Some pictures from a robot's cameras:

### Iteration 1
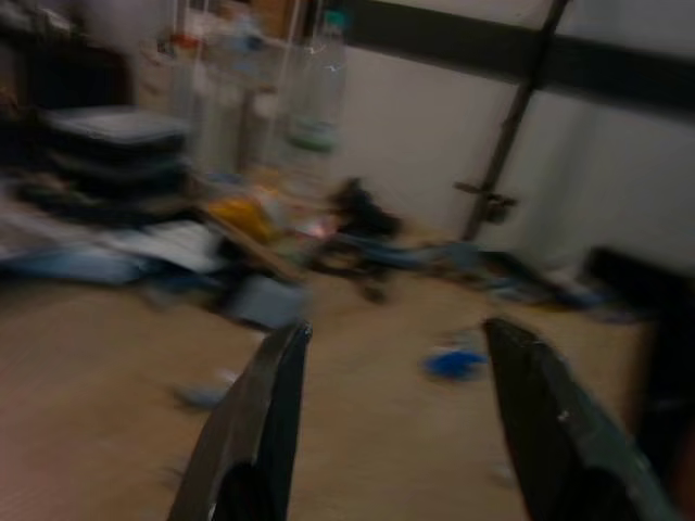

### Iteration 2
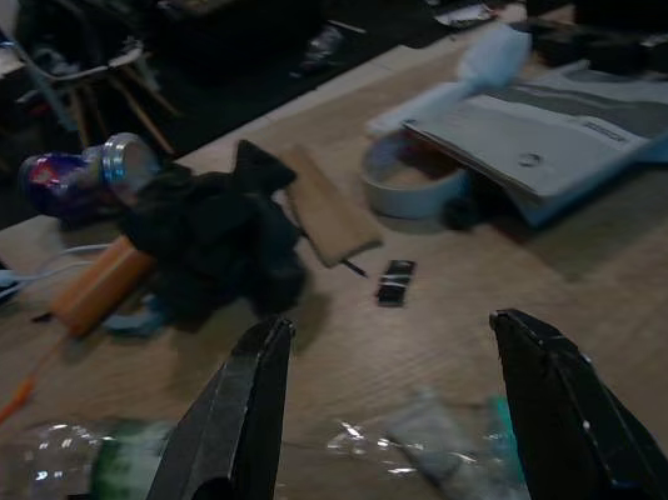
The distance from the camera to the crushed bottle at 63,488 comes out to 23 cm.
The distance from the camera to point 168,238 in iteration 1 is 40 cm.
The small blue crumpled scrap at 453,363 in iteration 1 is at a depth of 37 cm.
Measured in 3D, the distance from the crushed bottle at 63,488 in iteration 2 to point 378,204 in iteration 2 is 24 cm.
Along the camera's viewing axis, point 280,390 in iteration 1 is 8 cm out.
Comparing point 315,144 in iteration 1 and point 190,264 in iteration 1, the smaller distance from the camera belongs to point 190,264 in iteration 1.
